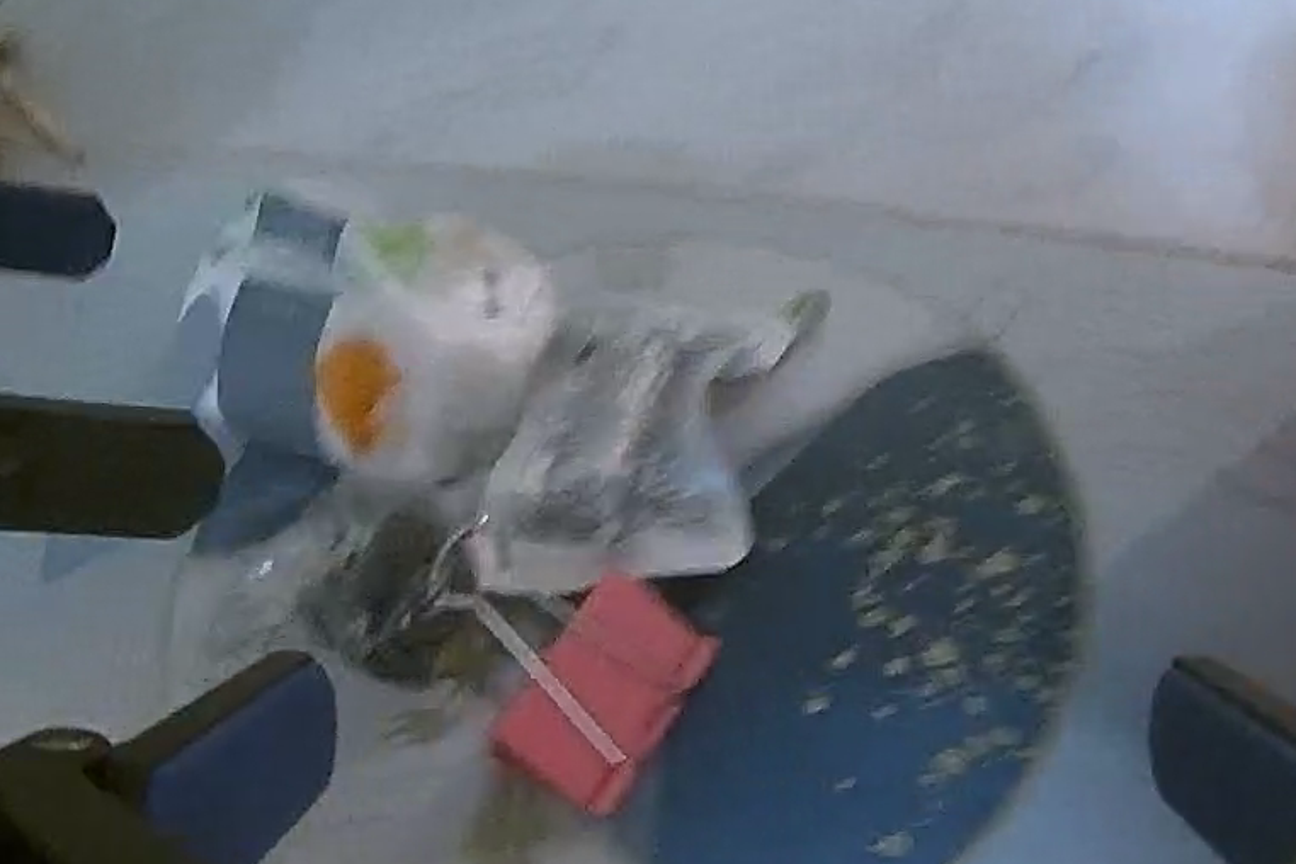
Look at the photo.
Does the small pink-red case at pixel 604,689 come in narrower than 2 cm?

No

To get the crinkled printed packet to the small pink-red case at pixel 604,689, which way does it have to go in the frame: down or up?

Down

